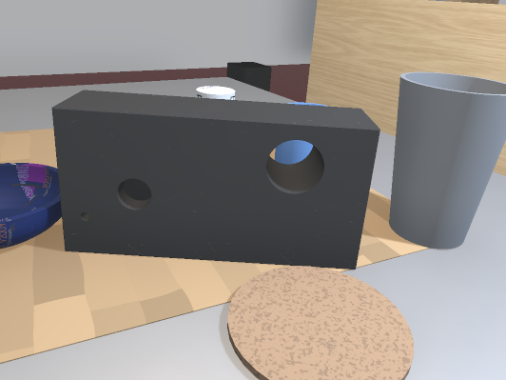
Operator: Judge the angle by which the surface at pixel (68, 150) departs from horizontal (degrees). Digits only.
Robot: 90
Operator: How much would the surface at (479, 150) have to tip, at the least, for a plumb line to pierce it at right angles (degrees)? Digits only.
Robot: 84
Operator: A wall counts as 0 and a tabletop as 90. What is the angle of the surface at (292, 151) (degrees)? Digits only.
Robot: 0
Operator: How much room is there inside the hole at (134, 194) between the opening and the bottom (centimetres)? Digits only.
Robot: 1.2
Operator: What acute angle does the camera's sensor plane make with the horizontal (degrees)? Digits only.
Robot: 65
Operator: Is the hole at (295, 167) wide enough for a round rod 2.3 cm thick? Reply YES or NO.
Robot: YES
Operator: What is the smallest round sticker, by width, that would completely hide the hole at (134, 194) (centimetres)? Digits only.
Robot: 2.0
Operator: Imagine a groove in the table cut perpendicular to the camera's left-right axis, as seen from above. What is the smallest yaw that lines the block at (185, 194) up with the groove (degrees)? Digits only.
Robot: 88
